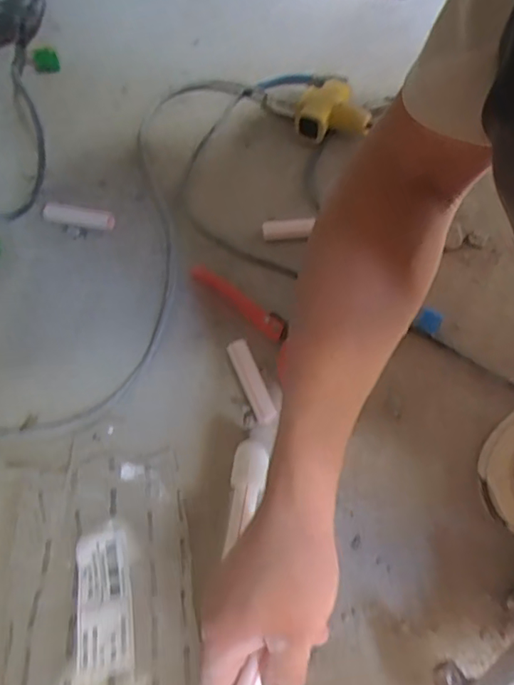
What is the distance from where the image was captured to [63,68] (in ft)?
2.622

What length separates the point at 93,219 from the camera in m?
0.635

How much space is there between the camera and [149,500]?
47.6 centimetres

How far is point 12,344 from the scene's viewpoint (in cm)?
59.6

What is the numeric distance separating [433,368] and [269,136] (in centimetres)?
37.4

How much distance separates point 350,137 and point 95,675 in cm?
61.6

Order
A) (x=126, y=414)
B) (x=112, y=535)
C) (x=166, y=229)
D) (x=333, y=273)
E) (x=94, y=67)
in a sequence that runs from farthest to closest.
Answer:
(x=94, y=67)
(x=166, y=229)
(x=126, y=414)
(x=112, y=535)
(x=333, y=273)

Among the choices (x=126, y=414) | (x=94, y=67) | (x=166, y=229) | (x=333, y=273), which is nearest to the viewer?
(x=333, y=273)

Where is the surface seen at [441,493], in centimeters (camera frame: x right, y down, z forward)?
(16.8, 13.8, 49.4)

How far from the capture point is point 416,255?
353 millimetres

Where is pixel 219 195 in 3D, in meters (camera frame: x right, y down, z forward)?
(-0.046, -0.180, 0.664)

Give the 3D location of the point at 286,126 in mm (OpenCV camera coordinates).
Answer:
(38, -280, 702)

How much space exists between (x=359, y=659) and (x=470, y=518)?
15.4cm

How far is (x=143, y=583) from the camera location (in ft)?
1.446

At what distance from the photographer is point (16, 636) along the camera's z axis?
1.410 feet

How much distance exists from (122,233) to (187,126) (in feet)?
0.624

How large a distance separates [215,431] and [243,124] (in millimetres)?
423

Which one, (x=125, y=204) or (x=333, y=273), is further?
(x=125, y=204)

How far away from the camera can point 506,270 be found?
1.953 ft

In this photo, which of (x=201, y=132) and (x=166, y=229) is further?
(x=201, y=132)

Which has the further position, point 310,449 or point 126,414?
point 126,414

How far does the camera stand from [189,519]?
0.486 m

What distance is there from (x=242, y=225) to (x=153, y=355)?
0.193 metres
